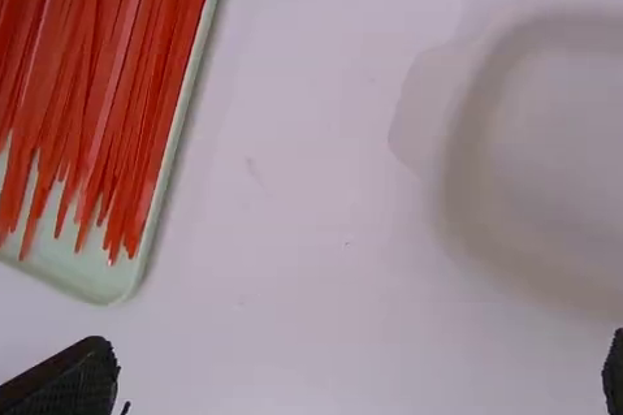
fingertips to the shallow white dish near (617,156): 211 millimeters
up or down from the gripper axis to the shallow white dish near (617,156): down
